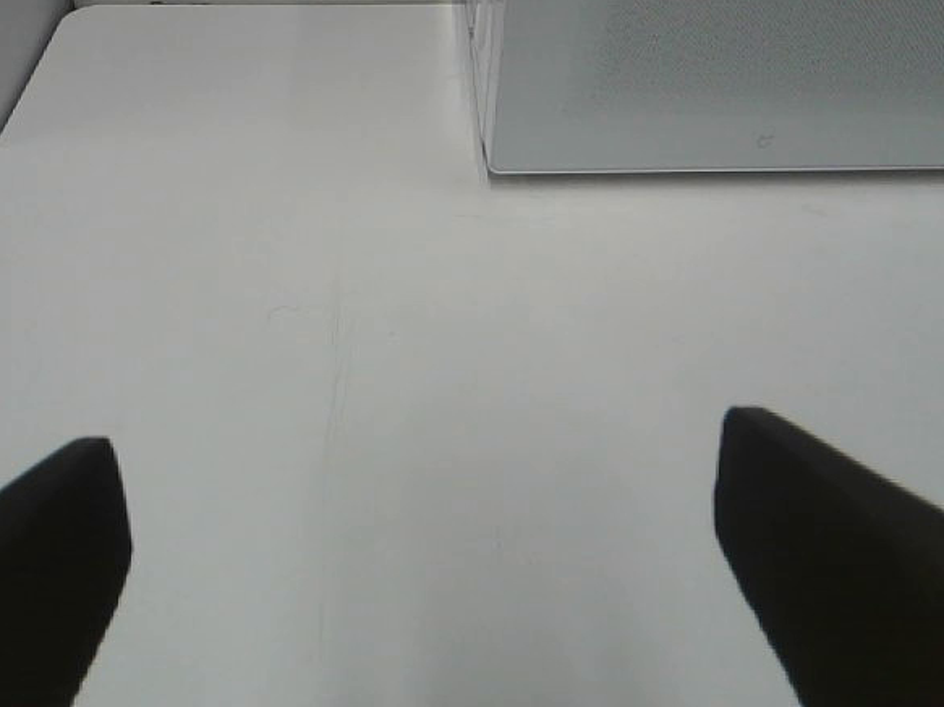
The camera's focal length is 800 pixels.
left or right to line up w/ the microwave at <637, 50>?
right
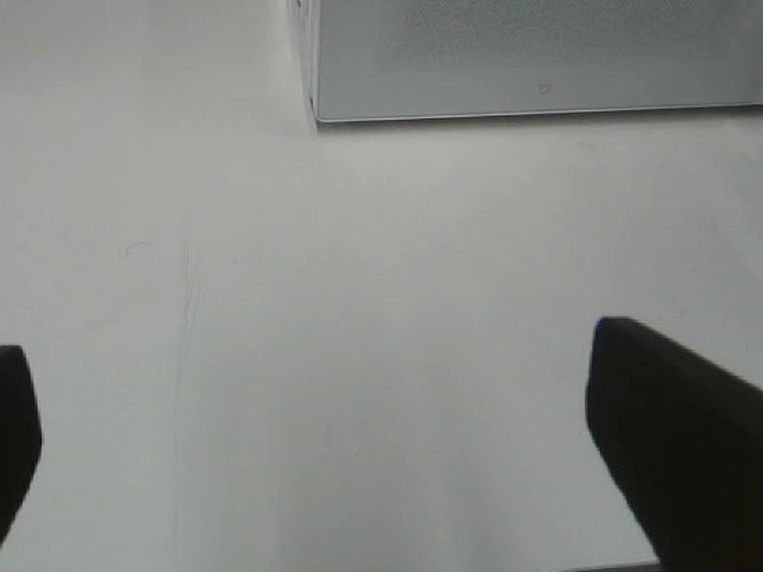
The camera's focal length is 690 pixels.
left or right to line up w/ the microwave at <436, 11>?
right
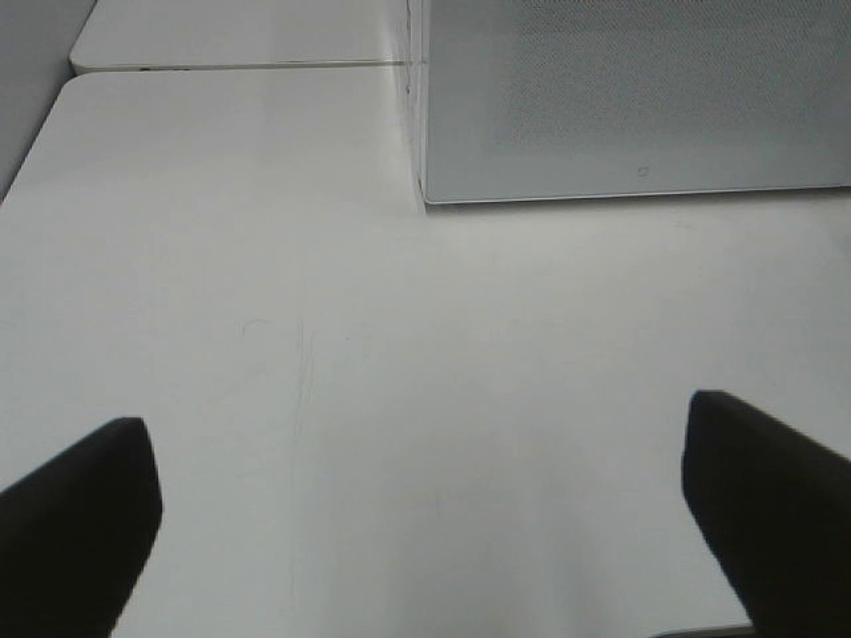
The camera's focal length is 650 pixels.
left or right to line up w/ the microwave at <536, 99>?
right
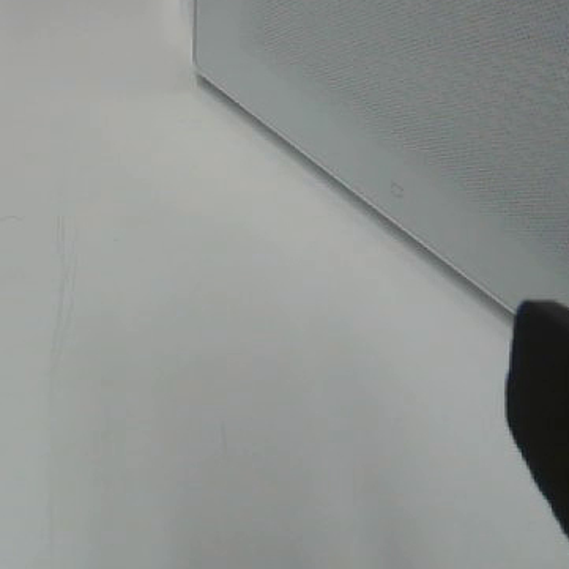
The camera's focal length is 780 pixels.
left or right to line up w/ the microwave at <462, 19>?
right
